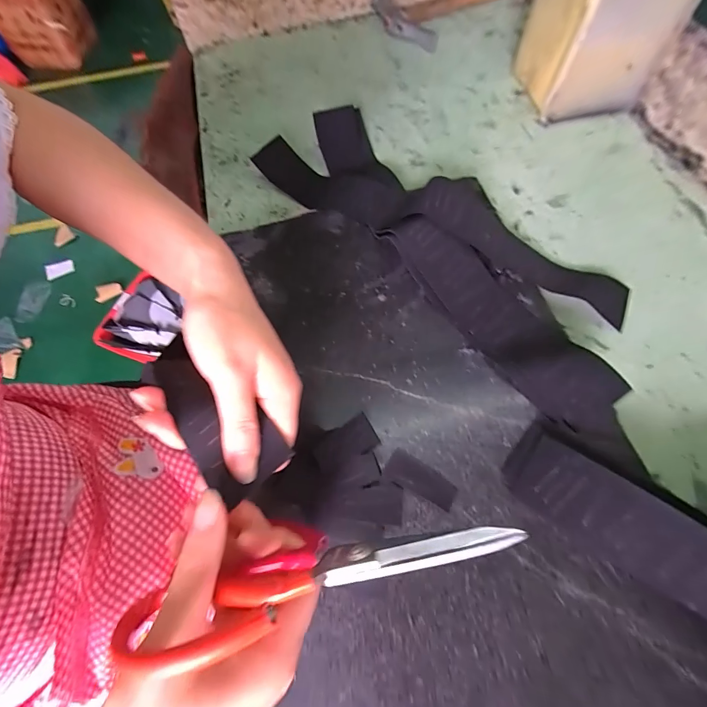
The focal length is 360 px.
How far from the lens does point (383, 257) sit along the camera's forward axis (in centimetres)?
33.3

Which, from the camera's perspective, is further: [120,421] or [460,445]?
[120,421]

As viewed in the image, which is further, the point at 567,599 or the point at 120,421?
the point at 120,421

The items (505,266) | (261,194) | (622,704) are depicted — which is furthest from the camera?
(261,194)

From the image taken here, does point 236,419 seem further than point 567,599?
No

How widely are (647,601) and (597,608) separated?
3.0 cm

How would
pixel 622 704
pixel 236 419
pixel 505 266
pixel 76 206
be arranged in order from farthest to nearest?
1. pixel 505 266
2. pixel 76 206
3. pixel 622 704
4. pixel 236 419

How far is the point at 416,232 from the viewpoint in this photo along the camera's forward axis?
30.9 centimetres

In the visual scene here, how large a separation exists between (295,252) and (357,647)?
31.6 cm

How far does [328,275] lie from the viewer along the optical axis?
33.5cm

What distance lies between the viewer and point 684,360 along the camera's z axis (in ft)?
1.06

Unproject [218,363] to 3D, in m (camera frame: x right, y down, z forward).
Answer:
(-0.072, 0.005, 0.184)

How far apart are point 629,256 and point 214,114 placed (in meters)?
0.53

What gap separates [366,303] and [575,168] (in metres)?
0.30

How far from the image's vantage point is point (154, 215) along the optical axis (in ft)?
0.70

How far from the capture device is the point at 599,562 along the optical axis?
0.775ft

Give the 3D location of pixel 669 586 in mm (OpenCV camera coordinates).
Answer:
(190, 141, 228)

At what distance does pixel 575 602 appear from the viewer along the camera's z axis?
22.9 cm

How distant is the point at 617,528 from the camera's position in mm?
235

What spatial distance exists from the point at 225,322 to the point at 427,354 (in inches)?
6.64

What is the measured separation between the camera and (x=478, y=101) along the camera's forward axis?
1.547 ft

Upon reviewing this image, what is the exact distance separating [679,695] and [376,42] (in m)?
0.75

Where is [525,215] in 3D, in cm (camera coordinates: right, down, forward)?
(18.1, -14.7, 39.5)
